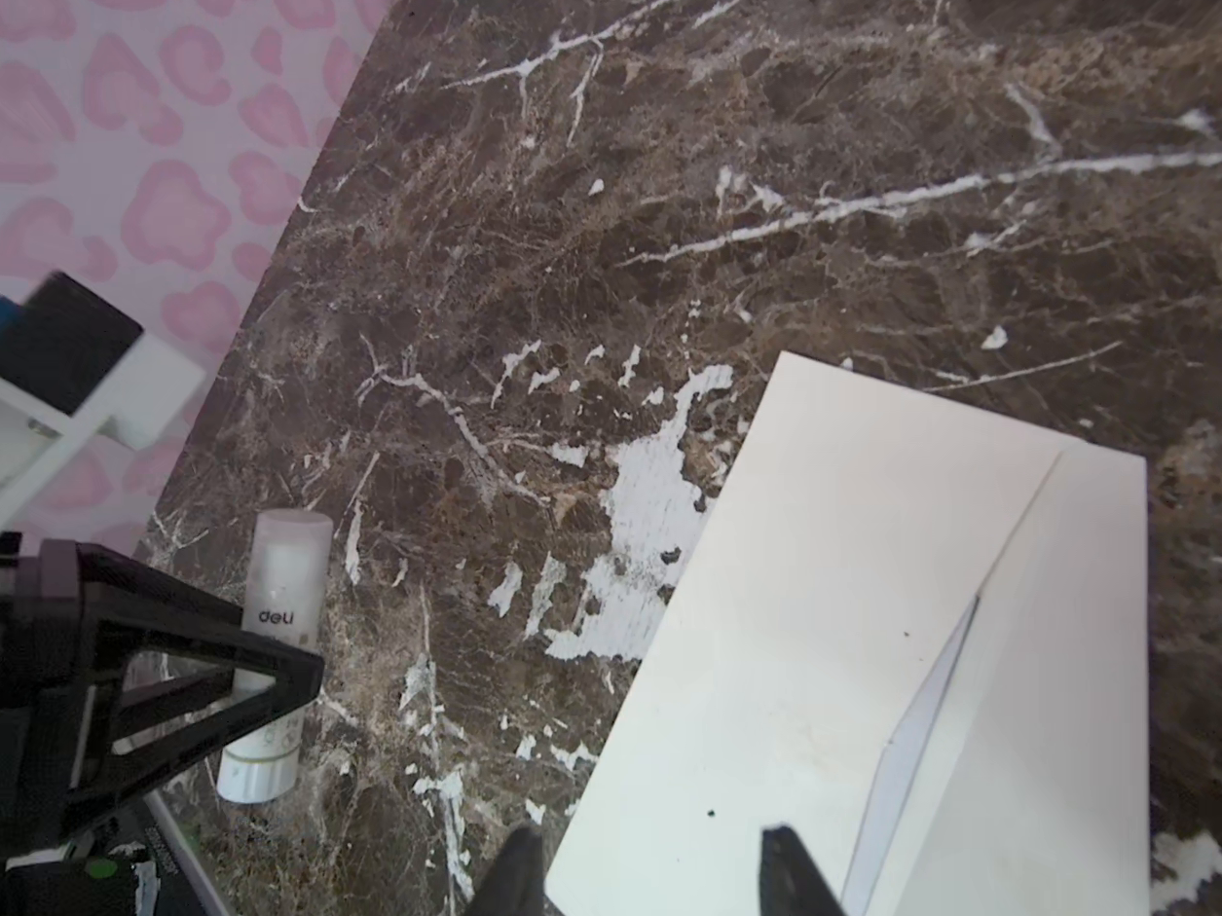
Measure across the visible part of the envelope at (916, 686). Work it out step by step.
Real span ≈ 16.3 cm
Edges: (633, 686), (1145, 686)
Span in the image = 1145 − 633 = 512 px
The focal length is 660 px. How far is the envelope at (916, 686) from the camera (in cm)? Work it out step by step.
Depth = focal length × real span ÷ span in the image = 660 × 16.3 ÷ 512 = 21.0 cm
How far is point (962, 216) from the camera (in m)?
0.250
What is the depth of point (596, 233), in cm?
35.9
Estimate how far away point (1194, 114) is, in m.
0.217
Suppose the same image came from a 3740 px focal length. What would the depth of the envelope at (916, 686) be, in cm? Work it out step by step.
Depth = focal length × real span ÷ span in the image = 3740 × 16.3 ÷ 512 = 119.1 cm
